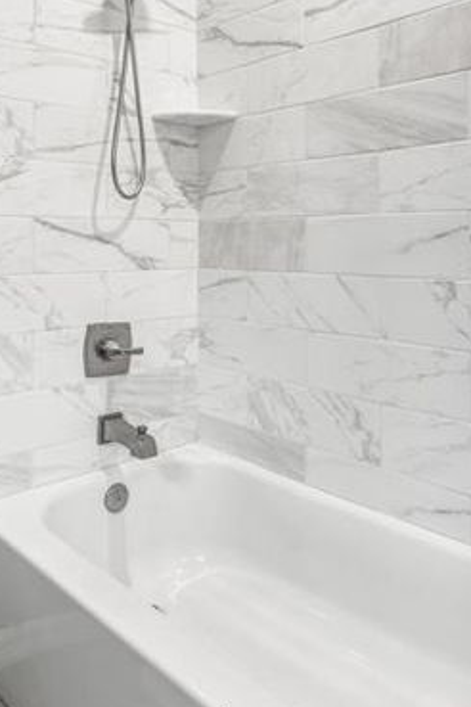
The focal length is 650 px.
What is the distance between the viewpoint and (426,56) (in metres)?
1.45

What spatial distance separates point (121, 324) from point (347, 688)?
106cm

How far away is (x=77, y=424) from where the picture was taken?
1.87 meters

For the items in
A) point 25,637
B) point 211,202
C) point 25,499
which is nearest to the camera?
point 25,637

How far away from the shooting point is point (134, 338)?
196 cm

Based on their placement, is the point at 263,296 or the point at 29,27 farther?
the point at 263,296

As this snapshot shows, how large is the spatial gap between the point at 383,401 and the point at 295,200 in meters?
0.59

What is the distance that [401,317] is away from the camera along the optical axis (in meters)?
1.58

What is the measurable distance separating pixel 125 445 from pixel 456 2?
4.67 feet

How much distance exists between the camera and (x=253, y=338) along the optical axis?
196cm

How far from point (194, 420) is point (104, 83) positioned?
1090mm

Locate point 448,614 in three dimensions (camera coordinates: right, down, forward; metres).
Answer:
(0.46, 0.55, 1.53)

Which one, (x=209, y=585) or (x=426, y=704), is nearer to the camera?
(x=426, y=704)

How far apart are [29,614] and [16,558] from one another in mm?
115

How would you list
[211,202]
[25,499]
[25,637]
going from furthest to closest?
1. [211,202]
2. [25,499]
3. [25,637]

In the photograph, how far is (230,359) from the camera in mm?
2040

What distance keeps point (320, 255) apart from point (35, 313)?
30.7 inches

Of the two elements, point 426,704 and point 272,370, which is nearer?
point 426,704

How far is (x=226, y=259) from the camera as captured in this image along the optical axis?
201cm

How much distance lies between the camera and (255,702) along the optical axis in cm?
102

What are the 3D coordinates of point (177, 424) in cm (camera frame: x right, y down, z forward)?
(-19, 22, 212)

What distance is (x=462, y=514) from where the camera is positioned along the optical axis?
5.03 feet

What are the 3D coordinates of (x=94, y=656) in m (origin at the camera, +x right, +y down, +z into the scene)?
(-0.26, 0.53, 1.24)
